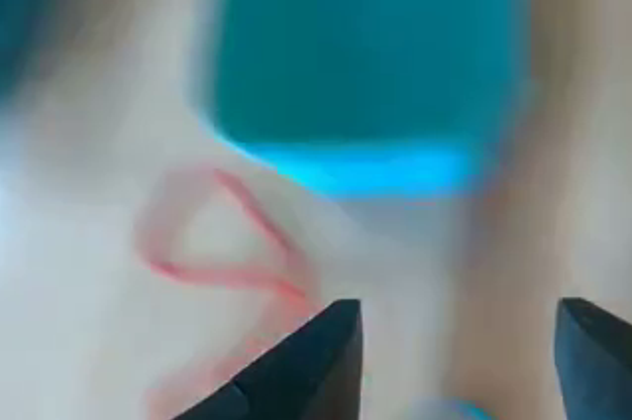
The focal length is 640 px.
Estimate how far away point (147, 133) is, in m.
0.272
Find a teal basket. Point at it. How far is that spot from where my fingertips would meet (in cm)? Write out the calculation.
Where the fingertips would meet: pixel (468, 331), depth ~ 11.0 cm
Teal basket: pixel (367, 88), depth ~ 25.6 cm
Ahead = object depth - fingertip depth = 25.6 - 11.0 = 14.6 cm
Right of the fingertips ~ -2.6 cm
Down from the fingertips ~ -7.1 cm
Total distance = sqrt(ahead**2 + right**2 + down**2) = sqrt(14.6**2 + (-2.6)**2 + (-7.1)**2) = 16.4 cm
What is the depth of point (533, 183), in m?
0.236
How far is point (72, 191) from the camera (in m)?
0.270
